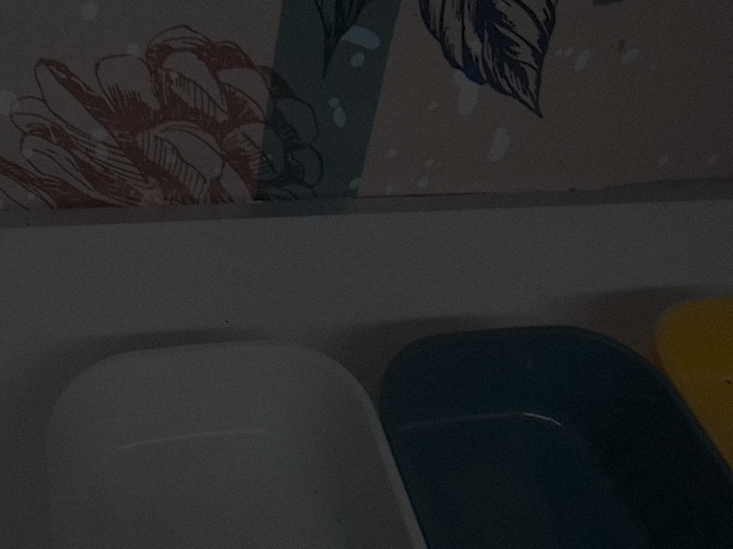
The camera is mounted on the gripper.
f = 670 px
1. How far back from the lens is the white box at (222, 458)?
Roughly 36.9 cm.
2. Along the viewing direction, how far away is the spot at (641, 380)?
42.0 cm.
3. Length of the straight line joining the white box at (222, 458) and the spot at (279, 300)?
Around 13.1 cm.
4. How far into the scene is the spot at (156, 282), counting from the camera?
45.2 cm, roughly.
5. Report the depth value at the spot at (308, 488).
I'd say 37.4 cm.
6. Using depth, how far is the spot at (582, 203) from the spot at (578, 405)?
That's roughly 23.7 cm.
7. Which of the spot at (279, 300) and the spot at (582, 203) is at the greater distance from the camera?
It would be the spot at (582, 203).
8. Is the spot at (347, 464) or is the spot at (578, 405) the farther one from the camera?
The more distant is the spot at (578, 405).
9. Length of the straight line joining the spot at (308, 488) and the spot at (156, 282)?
Approximately 17.4 cm.
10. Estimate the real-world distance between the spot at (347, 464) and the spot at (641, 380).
It's about 16.8 cm.
